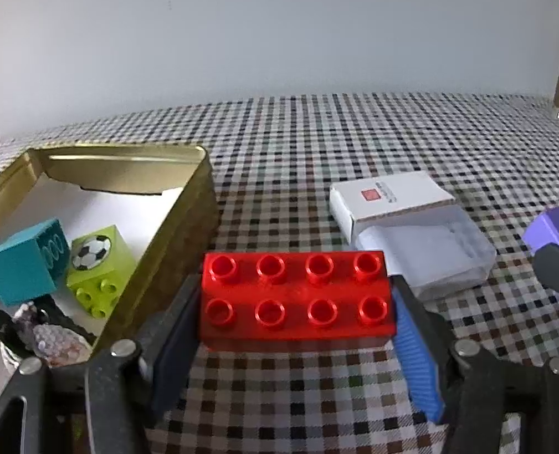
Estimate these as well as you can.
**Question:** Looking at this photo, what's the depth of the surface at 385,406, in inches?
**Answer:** Somewhere near 5.3 in.

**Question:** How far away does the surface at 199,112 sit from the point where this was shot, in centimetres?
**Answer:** 40.0 cm from the camera.

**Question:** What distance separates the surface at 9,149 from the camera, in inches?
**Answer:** 14.9 in from the camera.

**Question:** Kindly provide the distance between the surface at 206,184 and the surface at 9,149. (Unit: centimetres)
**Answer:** The distance is about 40.8 cm.

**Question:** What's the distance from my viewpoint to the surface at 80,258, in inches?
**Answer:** The camera is 6.4 in from the surface at 80,258.

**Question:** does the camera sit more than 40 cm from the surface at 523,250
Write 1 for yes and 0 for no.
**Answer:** 0

